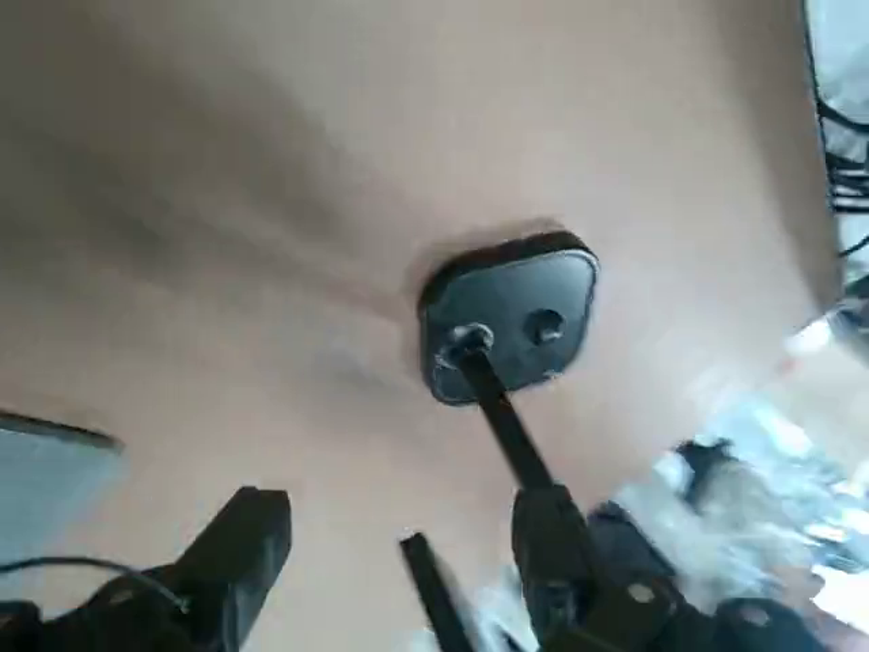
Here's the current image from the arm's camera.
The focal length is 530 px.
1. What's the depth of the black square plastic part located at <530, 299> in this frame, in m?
Looks like 0.336 m.
